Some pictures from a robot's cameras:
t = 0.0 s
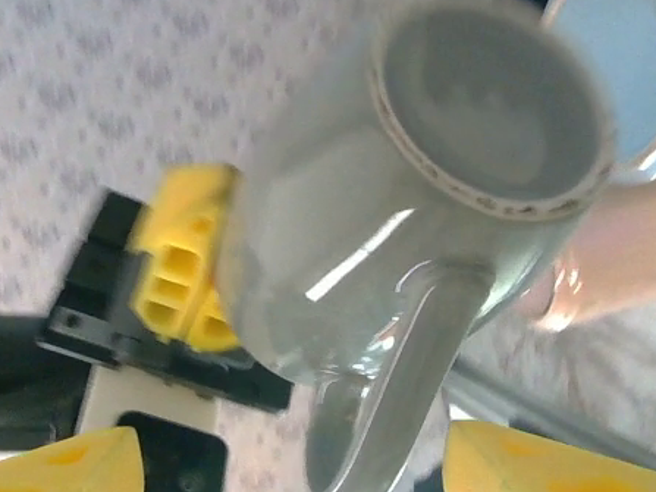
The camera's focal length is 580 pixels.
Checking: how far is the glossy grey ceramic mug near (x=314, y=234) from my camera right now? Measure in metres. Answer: 0.115 metres.
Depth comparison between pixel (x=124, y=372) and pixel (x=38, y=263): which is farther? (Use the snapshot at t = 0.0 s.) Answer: Pixel (x=38, y=263).
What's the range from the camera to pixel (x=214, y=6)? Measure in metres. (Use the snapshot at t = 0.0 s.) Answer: 0.766 metres.
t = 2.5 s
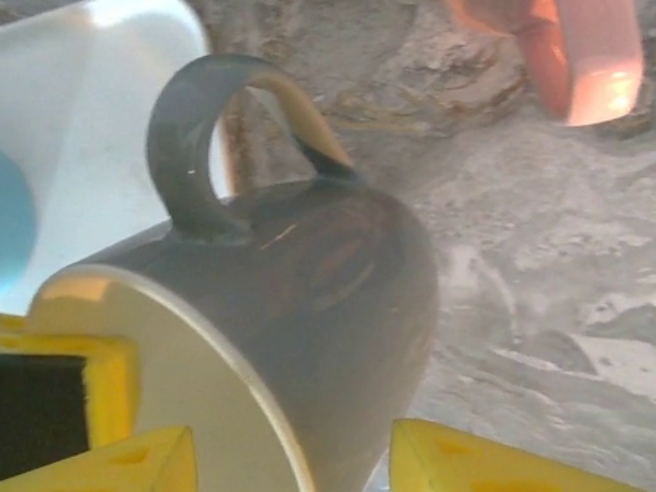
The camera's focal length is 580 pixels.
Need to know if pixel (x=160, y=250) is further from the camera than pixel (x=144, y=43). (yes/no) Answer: No.
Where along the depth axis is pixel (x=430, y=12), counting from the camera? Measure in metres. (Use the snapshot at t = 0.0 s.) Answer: 0.107 metres.
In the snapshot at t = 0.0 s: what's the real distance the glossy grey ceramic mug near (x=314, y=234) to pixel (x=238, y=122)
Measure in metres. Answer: 0.694 metres.
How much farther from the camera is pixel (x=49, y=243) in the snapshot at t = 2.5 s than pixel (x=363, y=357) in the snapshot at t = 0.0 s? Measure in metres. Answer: 0.130 metres.
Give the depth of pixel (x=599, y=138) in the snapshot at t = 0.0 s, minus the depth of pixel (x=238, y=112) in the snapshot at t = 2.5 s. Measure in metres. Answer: -0.143 metres.
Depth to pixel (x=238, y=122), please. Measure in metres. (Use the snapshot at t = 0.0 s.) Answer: 0.778 metres.
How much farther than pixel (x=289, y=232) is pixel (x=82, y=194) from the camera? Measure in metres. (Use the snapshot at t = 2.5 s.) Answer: 0.141 metres.
